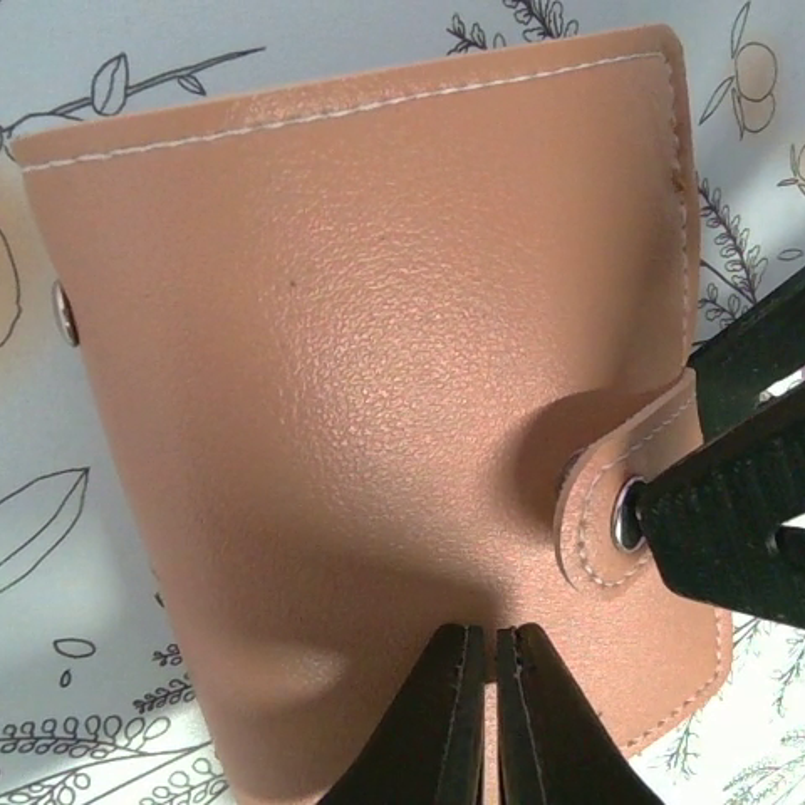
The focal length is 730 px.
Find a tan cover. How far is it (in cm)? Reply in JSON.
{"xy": [374, 255], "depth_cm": 7.6}
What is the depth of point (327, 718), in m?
0.087
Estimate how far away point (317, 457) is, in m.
0.078
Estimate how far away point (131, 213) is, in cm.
6.6
